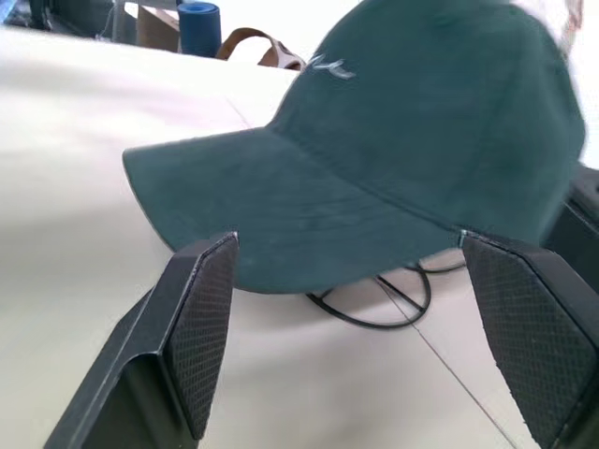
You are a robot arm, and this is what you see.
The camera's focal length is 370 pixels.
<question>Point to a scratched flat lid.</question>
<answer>not in frame</answer>
